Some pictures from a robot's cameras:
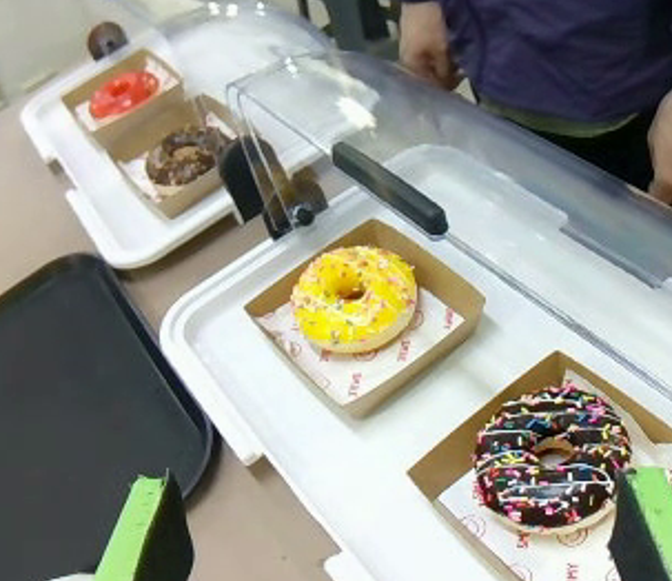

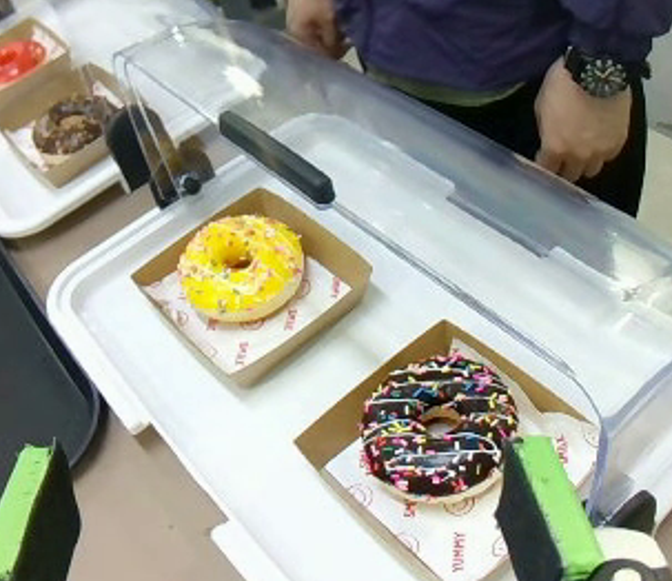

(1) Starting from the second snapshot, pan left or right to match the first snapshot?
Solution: left
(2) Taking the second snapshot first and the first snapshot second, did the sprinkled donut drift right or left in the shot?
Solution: right
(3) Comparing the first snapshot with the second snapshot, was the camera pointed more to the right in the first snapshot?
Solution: no
